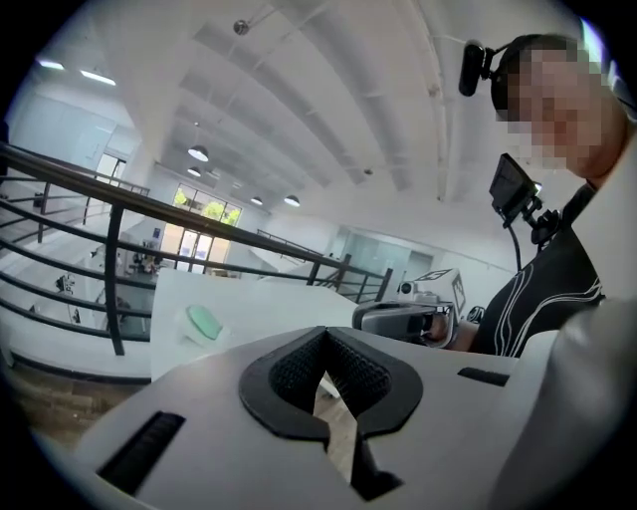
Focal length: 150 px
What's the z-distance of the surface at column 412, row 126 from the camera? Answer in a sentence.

The depth is 6.5 feet.

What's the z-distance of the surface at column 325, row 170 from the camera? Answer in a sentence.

The depth is 16.4 feet.

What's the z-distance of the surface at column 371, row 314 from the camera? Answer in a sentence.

The depth is 0.5 feet.

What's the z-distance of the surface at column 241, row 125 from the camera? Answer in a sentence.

The depth is 10.3 feet.

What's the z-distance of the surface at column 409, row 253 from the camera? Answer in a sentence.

The depth is 17.5 feet.

